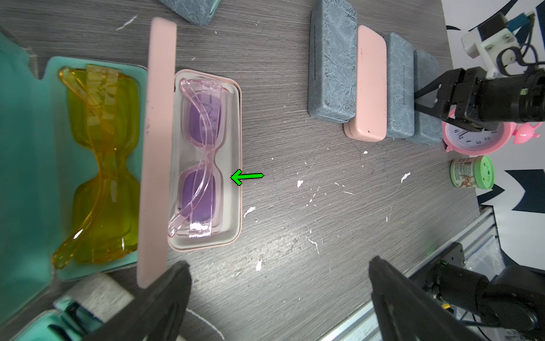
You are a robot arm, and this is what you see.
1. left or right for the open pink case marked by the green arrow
Left.
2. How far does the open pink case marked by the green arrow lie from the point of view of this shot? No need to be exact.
About 214 mm.
